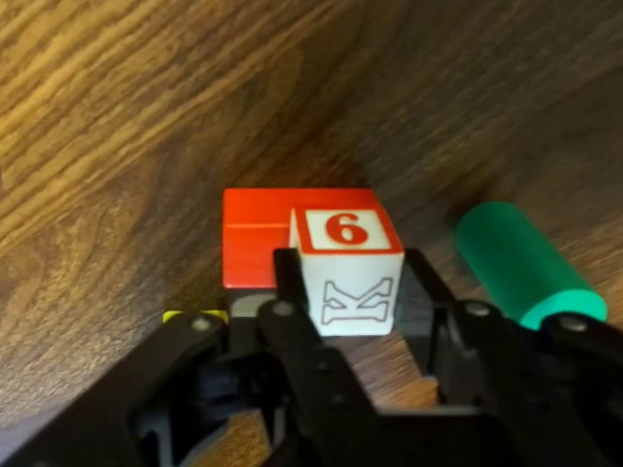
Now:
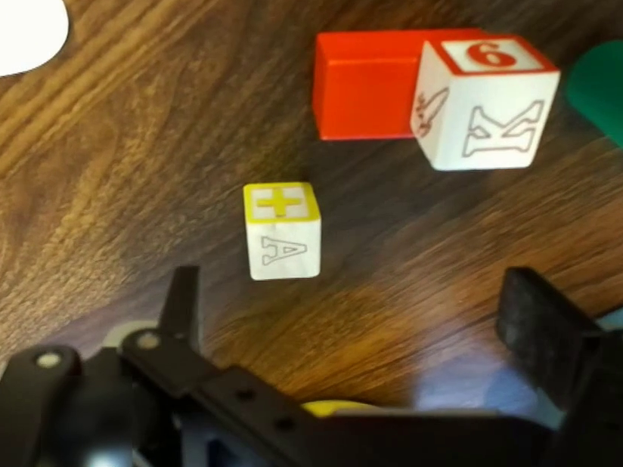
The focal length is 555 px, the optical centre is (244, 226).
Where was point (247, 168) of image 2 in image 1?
[167, 297]
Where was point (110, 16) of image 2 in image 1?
[34, 168]
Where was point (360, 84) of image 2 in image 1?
[255, 243]
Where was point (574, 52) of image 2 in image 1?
[461, 208]
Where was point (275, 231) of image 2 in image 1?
hidden
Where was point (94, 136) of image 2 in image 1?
[21, 266]
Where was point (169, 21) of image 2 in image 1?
[89, 174]
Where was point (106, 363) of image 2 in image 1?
on the gripper
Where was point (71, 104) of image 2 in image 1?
out of view
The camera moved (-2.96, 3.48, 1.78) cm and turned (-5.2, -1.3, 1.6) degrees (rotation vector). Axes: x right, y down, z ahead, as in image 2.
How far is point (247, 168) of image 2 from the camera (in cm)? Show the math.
Same point in image 1: (167, 297)
Lens distortion: small
Corrected for the turn = (167, 297) rotated by (5.2, 1.3, -1.6) degrees = (182, 248)
Shift in y = 248 - 168 = 80 px
Pixels from centre = 248 - 226 = 22 px
Depth = (focal length * move down - pixels from centre * move ahead) / shift = (555 * 3.48 - 22 * 1.78) / 80 = (1931.4 - 39.16) / 80 = 1892.24 / 80 = 23.7 cm
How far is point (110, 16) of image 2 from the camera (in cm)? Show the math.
Same point in image 1: (34, 168)
Lens distortion: small
Corrected for the turn = (34, 168) rotated by (5.2, 1.3, -1.6) degrees = (43, 123)
Shift in y = 123 - 16 = 107 px
Pixels from centre = 123 - 226 = -103 px
Depth = (focal length * move down - pixels from centre * move ahead) / shift = (555 * 3.48 - (-103) * 1.78) / 107 = (1931.4 - (-183.34)) / 107 = 2114.74 / 107 = 19.8 cm
